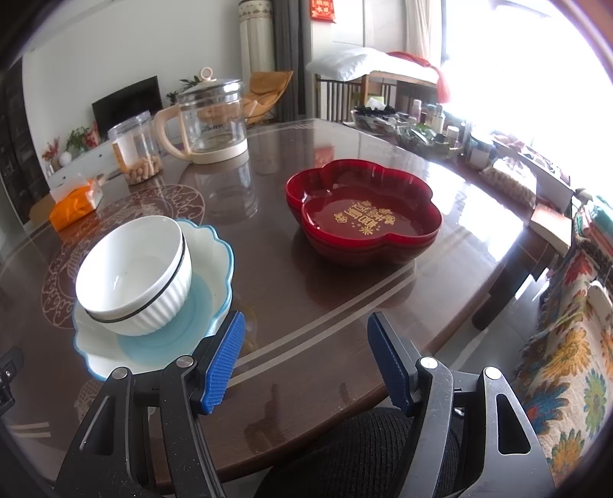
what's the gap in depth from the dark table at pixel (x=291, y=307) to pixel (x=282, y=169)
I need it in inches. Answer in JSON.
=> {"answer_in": 8.4}
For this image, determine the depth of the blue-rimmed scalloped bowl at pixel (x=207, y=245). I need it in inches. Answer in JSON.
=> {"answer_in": 8.5}
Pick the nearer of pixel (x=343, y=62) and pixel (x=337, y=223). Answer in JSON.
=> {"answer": "pixel (x=337, y=223)"}
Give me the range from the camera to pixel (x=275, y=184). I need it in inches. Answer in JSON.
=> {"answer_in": 15.1}
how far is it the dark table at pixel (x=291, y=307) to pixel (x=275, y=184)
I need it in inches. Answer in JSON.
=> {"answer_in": 9.4}
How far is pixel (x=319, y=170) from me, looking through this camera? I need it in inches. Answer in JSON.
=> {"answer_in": 11.8}
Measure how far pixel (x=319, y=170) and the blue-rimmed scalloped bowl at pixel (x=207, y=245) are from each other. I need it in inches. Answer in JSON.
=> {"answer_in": 6.8}
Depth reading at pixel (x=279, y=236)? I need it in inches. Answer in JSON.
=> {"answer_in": 11.3}
